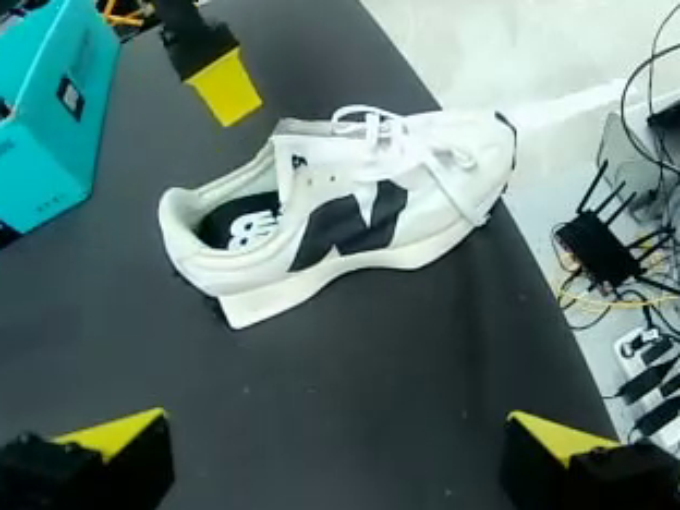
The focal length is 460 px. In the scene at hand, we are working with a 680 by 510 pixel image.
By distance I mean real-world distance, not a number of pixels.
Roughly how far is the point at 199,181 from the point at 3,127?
0.24 m

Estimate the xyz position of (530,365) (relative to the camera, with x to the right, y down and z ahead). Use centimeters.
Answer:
(13.8, 7.9, 30.4)

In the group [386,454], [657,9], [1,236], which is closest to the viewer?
[386,454]

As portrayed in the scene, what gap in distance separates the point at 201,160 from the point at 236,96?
299 mm

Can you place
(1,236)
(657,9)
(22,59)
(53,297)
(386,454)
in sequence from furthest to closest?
(657,9) → (22,59) → (1,236) → (53,297) → (386,454)

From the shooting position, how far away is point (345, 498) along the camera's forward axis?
28.8 cm

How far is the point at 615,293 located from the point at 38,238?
1102 millimetres

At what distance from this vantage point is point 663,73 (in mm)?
1345

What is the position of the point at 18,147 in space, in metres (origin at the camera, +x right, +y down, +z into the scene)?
(-0.356, -0.121, 0.409)

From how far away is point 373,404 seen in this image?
1.045ft

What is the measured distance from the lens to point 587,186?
107.1 centimetres

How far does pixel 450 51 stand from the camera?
163.3 cm

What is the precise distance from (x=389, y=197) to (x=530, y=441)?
250 millimetres

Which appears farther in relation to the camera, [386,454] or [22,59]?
[22,59]

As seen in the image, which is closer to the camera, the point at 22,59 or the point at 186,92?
the point at 186,92

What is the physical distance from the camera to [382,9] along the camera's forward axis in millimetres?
1881

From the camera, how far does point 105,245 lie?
1.523 ft

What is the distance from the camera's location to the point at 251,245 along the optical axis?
0.33m

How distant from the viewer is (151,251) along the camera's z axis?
1.447ft

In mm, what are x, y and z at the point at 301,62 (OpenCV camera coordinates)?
(-47, -241, 538)

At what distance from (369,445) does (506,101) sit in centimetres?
142.1

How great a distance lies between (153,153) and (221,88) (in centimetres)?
36.1
